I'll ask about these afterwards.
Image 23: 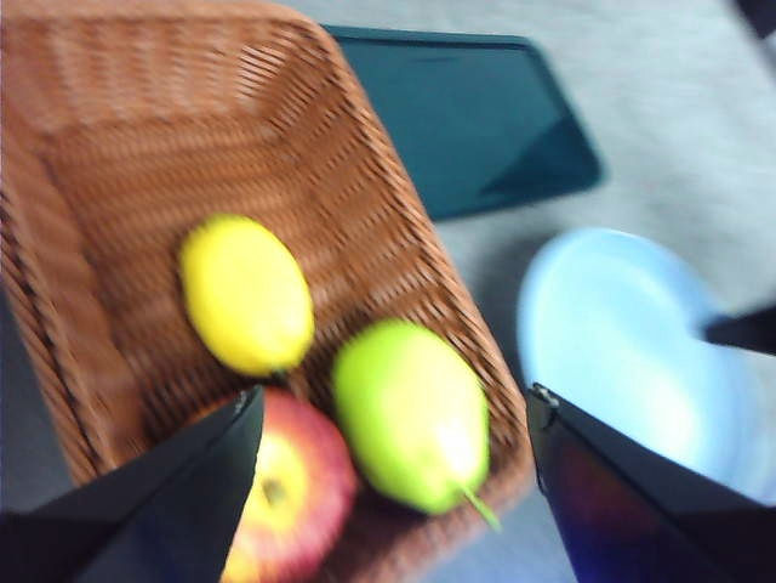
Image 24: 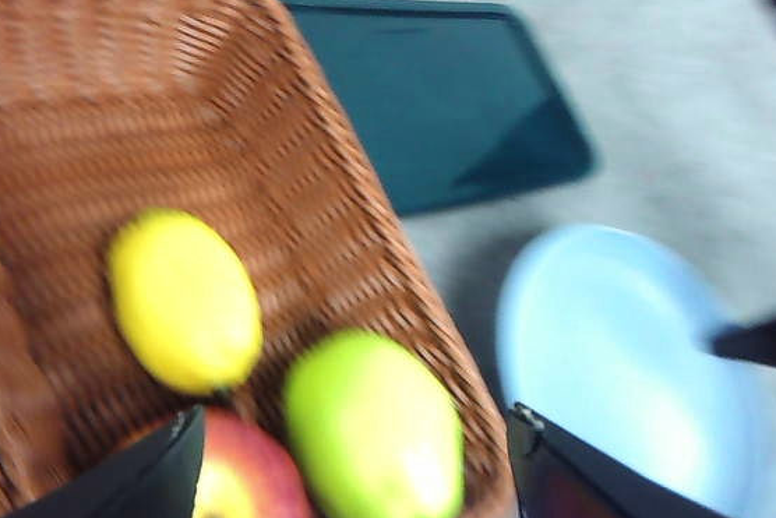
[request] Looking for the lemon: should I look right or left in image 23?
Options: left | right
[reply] left
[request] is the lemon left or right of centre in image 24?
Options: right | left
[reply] left
